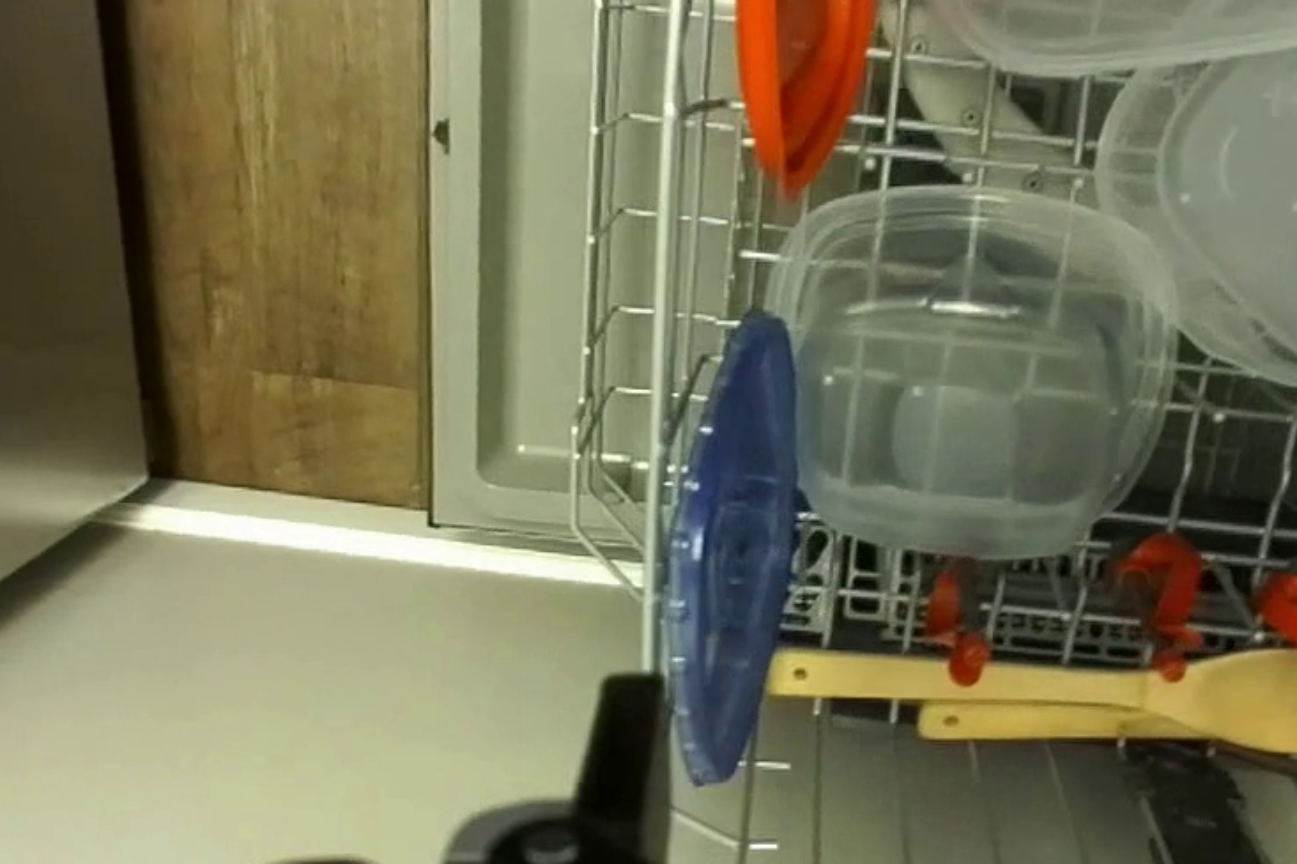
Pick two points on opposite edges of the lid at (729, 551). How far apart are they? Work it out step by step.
True size ≈ 18.2 cm
Opposite edges: (710, 782), (750, 313)
Size in the image = √((750 - 710)² + (782 - 313)²) = 471 px
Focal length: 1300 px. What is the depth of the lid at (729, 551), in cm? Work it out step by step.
Depth = focal length · true size / size in the image = 1300 · 18.2 / 471 = 50.2 cm
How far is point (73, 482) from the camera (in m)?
1.000
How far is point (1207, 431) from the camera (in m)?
0.626
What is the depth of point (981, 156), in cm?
55.1
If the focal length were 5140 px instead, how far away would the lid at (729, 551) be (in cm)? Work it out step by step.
Depth = focal length · true size / size in the image = 5140 · 18.2 / 471 = 198.6 cm
